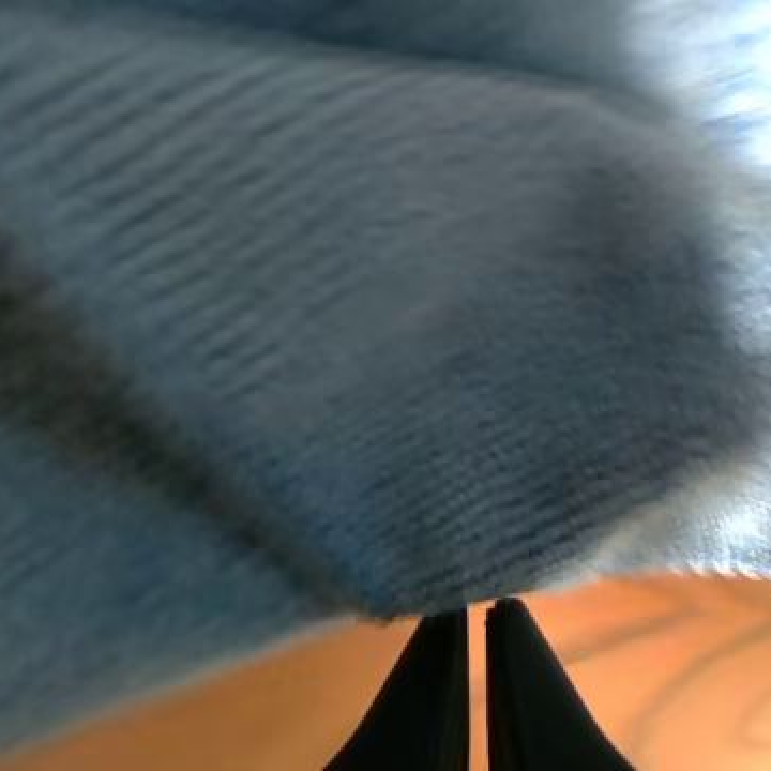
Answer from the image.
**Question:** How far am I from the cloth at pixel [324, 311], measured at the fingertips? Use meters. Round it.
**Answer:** 0.05

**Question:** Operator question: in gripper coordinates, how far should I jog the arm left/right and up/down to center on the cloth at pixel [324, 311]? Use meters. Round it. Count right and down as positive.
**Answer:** [-0.02, -0.04]

